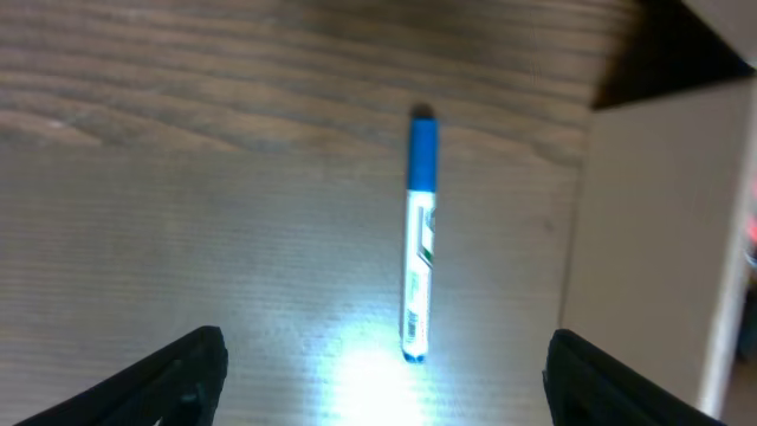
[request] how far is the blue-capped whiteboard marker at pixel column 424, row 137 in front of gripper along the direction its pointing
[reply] 13.3 cm
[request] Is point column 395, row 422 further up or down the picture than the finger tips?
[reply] down
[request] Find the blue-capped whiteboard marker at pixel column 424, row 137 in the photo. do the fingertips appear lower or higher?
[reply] lower
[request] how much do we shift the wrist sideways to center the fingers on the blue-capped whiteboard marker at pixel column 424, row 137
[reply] right by 2.3 cm
